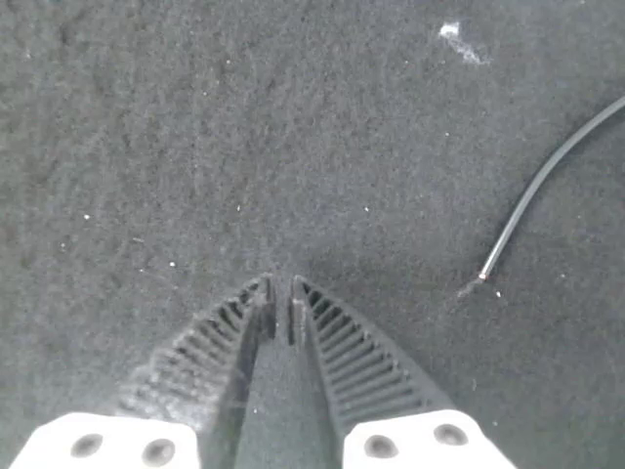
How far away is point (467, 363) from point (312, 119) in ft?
0.291

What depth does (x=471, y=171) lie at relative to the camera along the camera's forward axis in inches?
5.36

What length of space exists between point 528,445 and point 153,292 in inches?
4.75

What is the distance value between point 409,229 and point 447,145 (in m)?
0.029

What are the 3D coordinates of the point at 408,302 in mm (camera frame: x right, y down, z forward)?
(30, 22, 131)

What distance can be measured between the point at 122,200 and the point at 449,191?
105 mm

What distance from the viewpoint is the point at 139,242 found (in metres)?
0.146

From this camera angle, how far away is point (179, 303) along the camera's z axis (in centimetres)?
14.3

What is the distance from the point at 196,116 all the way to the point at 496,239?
102 millimetres

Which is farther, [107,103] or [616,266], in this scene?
[107,103]

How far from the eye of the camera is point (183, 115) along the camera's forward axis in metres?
0.147

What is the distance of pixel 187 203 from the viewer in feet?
0.476

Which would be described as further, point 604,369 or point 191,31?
point 191,31

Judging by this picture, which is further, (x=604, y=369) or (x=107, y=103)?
(x=107, y=103)

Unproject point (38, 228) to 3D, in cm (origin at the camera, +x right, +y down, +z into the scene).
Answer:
(-8.8, 0.0, 14.7)

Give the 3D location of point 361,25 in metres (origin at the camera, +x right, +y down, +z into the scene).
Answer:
(0.017, -0.064, 0.140)

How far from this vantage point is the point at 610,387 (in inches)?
4.98

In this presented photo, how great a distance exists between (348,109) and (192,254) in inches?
2.67

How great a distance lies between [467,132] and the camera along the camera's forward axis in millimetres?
138

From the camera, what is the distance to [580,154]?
0.135 m

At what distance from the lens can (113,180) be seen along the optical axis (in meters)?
0.147
